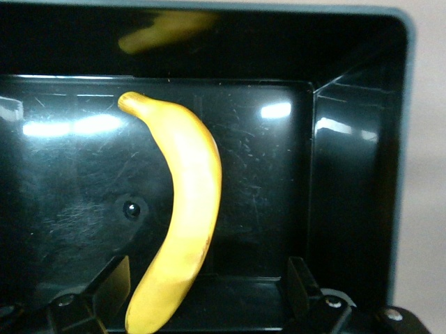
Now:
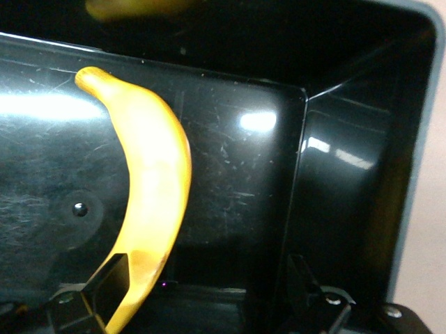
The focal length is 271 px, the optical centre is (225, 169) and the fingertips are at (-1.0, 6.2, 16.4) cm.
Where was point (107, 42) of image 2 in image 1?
[138, 70]
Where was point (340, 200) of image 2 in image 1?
[352, 172]
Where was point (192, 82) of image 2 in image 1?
[212, 91]
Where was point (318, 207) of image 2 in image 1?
[335, 180]
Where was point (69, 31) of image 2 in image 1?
[107, 66]
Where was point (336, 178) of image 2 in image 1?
[346, 152]
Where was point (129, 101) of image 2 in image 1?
[165, 117]
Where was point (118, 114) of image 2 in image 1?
[156, 128]
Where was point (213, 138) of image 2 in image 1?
[236, 136]
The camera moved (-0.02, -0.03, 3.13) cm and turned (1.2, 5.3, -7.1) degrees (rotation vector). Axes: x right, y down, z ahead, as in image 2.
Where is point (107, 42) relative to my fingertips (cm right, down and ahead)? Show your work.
Match in image 1: (138, 70)
Lens distortion: small
With the camera's turn undone = (138, 70) rotated by (-1.2, -5.3, 7.1) degrees = (123, 61)
Disparity in y = 61 - 42 = 19 px
Pixels from centre = 61 - 169 = -108 px
Depth = (focal length * move down - pixels from centre * move ahead) / disparity = (271 * (-0.03) - (-108) * 3.13) / 19 = (-8.13 - (-338.04)) / 19 = 329.91 / 19 = 17.4 cm
Right of the camera = (x - centre x) * depth / focal length = (107 - 225) * 17.4 / 271 = -7.6 cm
Down from the camera = (y - centre y) * depth / focal length = (42 - 169) * 17.4 / 271 = -8.2 cm
From the fingertips = (right, down, depth) - fingertips = (-7.6, -8.2, 17.4) - (-1.0, 6.2, 16.4) = (-6.6, -14.4, 1.0) cm
Between the fingers? no
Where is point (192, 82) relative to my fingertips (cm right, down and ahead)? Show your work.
Match in image 1: (212, 91)
Lens distortion: small
With the camera's turn undone = (212, 91) rotated by (-1.2, -5.3, 7.1) degrees = (196, 94)
Disparity in y = 94 - 82 = 12 px
Pixels from centre = 94 - 169 = -75 px
Depth = (focal length * move down - pixels from centre * move ahead) / disparity = (271 * (-0.03) - (-75) * 3.13) / 12 = (-8.13 - (-234.75)) / 12 = 226.62 / 12 = 18.9 cm
Right of the camera = (x - centre x) * depth / focal length = (192 - 225) * 18.9 / 271 = -2.3 cm
Down from the camera = (y - centre y) * depth / focal length = (82 - 169) * 18.9 / 271 = -6.1 cm
From the fingertips = (right, down, depth) - fingertips = (-2.3, -6.1, 18.9) - (-1.0, 6.2, 16.4) = (-1.3, -12.3, 2.5) cm
Between the fingers? no
